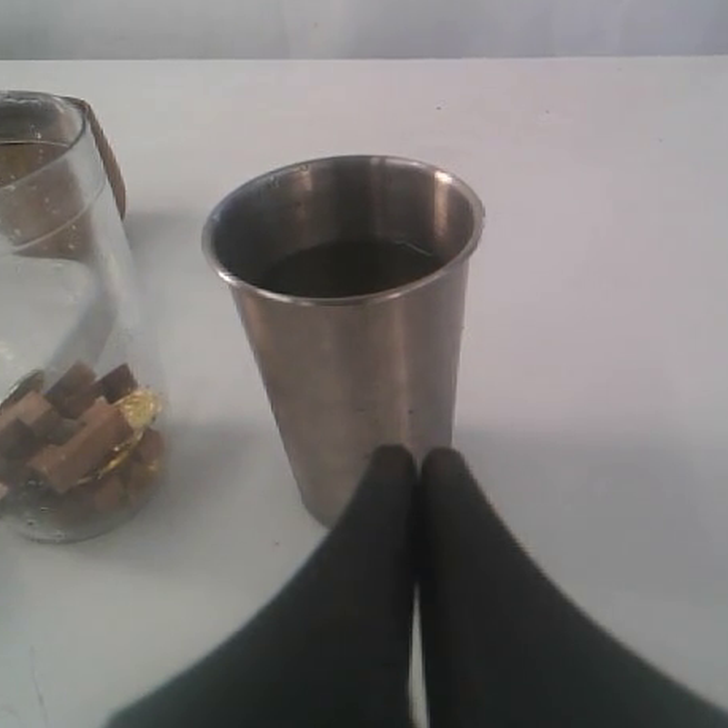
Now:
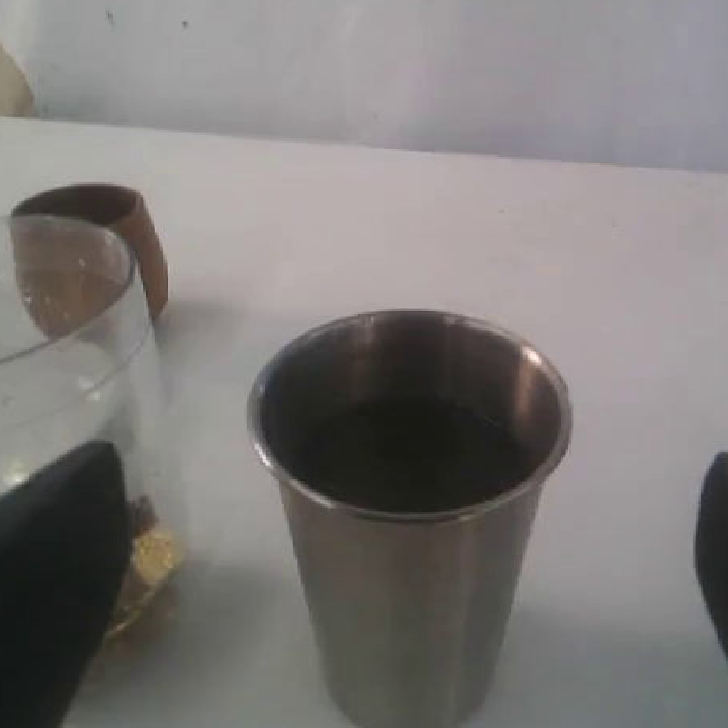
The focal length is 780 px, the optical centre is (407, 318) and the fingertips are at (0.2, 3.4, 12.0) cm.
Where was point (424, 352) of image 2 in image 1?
[357, 195]
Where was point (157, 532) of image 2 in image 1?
[139, 392]
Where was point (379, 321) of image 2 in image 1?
[316, 168]
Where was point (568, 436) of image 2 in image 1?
[479, 234]
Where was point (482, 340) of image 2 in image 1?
[402, 172]
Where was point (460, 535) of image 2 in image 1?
[391, 313]
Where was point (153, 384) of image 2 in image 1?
[119, 242]
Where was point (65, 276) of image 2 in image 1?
[24, 149]
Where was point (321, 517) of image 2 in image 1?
[276, 315]
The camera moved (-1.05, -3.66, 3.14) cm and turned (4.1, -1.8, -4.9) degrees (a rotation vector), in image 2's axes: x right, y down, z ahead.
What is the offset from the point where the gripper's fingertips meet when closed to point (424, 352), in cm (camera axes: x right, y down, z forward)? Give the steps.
In image 1: (357, 195)
Lens distortion: small
Corrected for the turn = (357, 195) rotated by (-4.1, 1.8, 4.9) degrees = (390, 249)
Parallax in y = 249 - 352 = -103 px
Pixels from centre = 249 - 318 = -69 px
Depth = (focal length * move down - pixels from centre * move ahead) / parallax = (780 * (-3.66) - (-69) * 3.14) / (-103) = (-2854.8 - (-216.66)) / (-103) = -2638.14 / (-103) = 25.6 cm
Right of the camera = (x - centre x) * depth / focal length = (424 - 407) * 25.6 / 780 = 0.6 cm
Down from the camera = (y - centre y) * depth / focal length = (352 - 318) * 25.6 / 780 = 1.1 cm
From the fingertips = (right, down, depth) - fingertips = (0.6, 1.1, 25.6) - (0.2, 3.4, 12.0) = (0.4, -2.3, 13.6) cm
Between the fingers? no
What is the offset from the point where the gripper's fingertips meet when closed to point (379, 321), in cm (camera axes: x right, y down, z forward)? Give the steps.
In image 1: (316, 168)
Lens distortion: small
Corrected for the turn = (316, 168) rotated by (-4.1, 1.8, 4.9) degrees = (352, 219)
Parallax in y = 219 - 321 = -102 px
Pixels from centre = 219 - 318 = -99 px
Depth = (focal length * move down - pixels from centre * move ahead) / parallax = (780 * (-3.66) - (-99) * 3.14) / (-102) = (-2854.8 - (-310.86)) / (-102) = -2543.94 / (-102) = 24.9 cm
Right of the camera = (x - centre x) * depth / focal length = (379 - 407) * 24.9 / 780 = -0.9 cm
Down from the camera = (y - centre y) * depth / focal length = (321 - 318) * 24.9 / 780 = 0.1 cm
From the fingertips = (right, down, depth) - fingertips = (-0.9, 0.1, 24.9) - (0.2, 3.4, 12.0) = (-1.1, -3.3, 12.9) cm
Between the fingers? no
